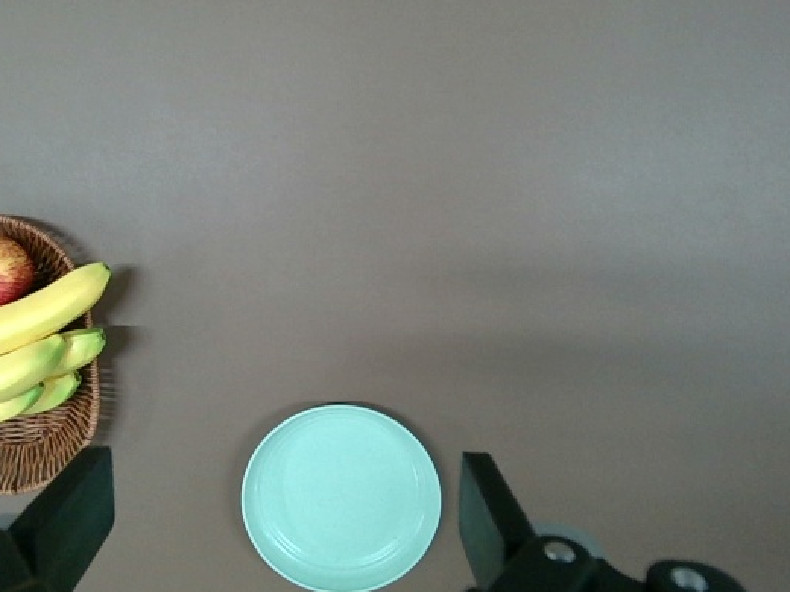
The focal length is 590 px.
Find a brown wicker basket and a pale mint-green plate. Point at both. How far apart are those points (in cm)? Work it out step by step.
Brown wicker basket: pixel (3, 457), depth ≈ 60.1 cm
Pale mint-green plate: pixel (342, 500), depth ≈ 60.6 cm
Gap in the image plane ≈ 35.1 cm
Depth gap = 60.6 - 60.1 = 0.5 cm
Straight-line distance = sqrt(gap in the image plane^2 + depth gap^2) = sqrt(35.1^2 + 0.5^2) = 35.1 cm
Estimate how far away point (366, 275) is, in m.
0.588
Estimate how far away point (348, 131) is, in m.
0.575
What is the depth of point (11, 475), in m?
0.594
